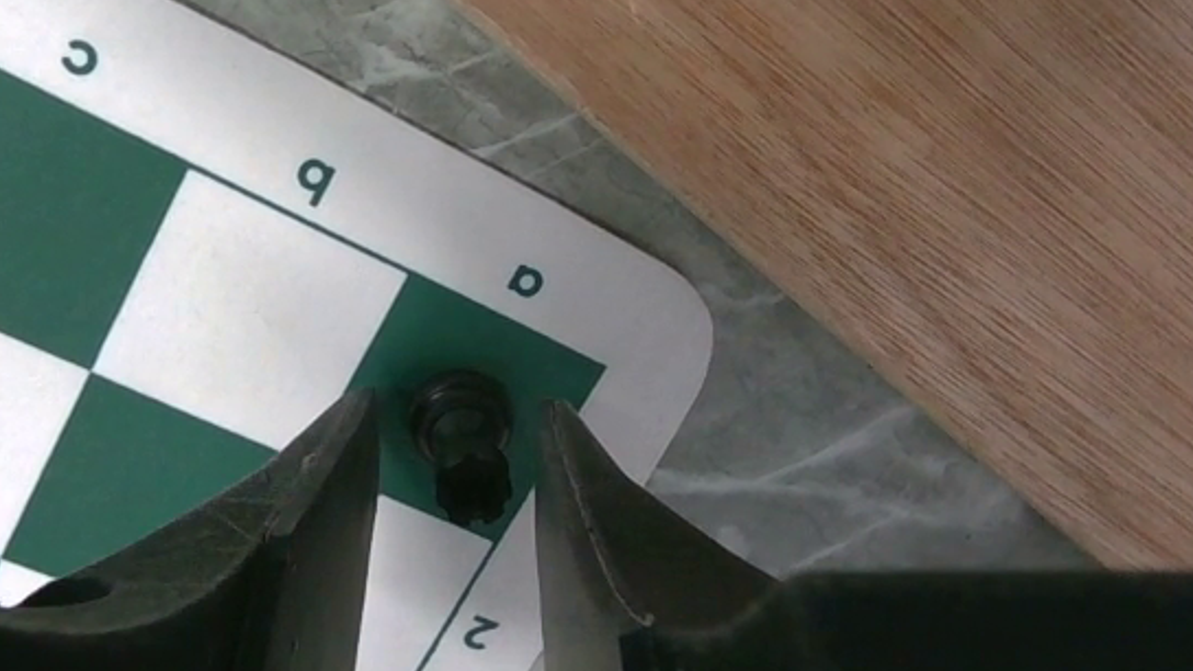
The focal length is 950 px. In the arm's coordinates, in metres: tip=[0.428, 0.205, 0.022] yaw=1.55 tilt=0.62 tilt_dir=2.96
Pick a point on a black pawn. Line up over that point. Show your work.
Black pawn: pixel (461, 402)
Spot straight below the gripper: (450, 405)
Error right in the image ≈ 0.002 m
Error up in the image ≈ 0.000 m
Image right, in the arm's axes = (cos(yaw), sin(yaw)) = (cos(1.55), sin(1.55)) = (0.021, 1.000)
Image up, in the arm's axes = (-sin(yaw), cos(yaw)) = (-1.000, 0.021)
Move = error right * image right + error up * image up = 0.002 * (0.021, 1.000) + 0.000 * (-1.000, 0.021) = (0.000, 0.002) m
Goal = tip + move = (0.428, 0.205) + (0.000, 0.002) = (0.428, 0.207) m
Distance to move = sqrt(0.000^2 + 0.002^2) = 0.002 m
Lined up before moving (within 0.02 m)? 0.002 < 0.02, so yes
